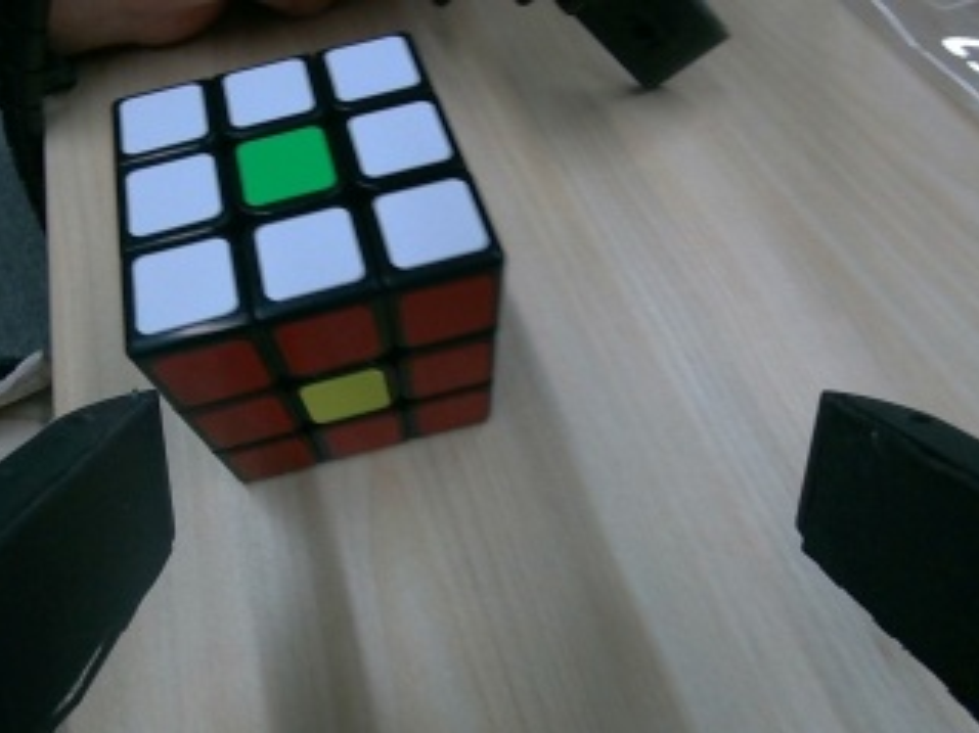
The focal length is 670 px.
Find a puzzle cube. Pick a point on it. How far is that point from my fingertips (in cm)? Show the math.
Where the fingertips would meet: pixel (478, 406), depth ≈ 11.2 cm
Puzzle cube: pixel (311, 246), depth ≈ 9.9 cm
Forward = object depth - fingertip depth = 9.9 - 11.2 = -1.3 cm
Right of the fingertips ≈ -2.6 cm
Down from the fingertips ≈ -2.4 cm
Distance = √(forward² + right² + down²) = √((-1.3)² + (-2.6)² + (-2.4)²) = 3.8 cm
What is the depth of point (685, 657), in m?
0.122
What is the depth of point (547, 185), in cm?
17.9
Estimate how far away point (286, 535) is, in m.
0.137
